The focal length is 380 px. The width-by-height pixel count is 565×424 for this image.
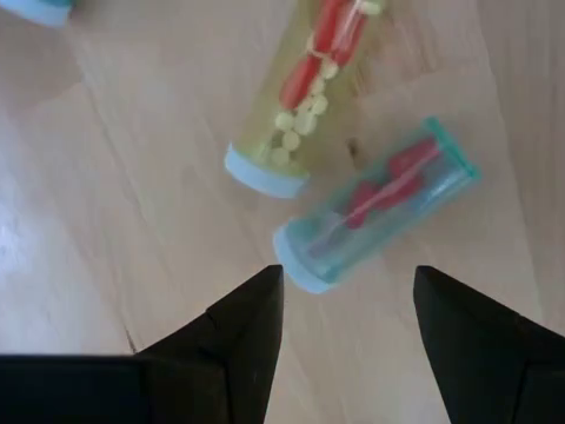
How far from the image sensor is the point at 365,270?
0.470 ft

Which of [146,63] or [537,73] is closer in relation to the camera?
[537,73]

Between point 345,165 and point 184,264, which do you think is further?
point 184,264

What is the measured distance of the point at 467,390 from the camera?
73 mm

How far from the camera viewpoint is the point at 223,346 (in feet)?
0.207

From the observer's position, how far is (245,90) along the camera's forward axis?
0.449 feet

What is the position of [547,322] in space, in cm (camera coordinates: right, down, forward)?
(9.4, 3.9, 12.7)

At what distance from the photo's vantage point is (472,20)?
10.8 cm

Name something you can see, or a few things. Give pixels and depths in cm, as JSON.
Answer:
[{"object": "yellow vial", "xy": [306, 97], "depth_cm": 13.0}, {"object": "teal vial", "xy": [378, 206], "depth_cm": 13.2}]

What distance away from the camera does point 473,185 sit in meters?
0.122

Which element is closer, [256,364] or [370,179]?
[256,364]

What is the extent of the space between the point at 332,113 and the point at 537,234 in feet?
0.261

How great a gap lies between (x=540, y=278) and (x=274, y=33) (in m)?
0.123

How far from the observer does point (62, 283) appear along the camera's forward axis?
0.654 ft

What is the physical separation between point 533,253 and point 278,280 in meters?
0.090

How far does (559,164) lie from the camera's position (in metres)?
0.111

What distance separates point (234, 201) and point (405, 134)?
6.9 centimetres

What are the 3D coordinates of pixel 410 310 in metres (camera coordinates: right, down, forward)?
(0.049, 0.038, 0.142)
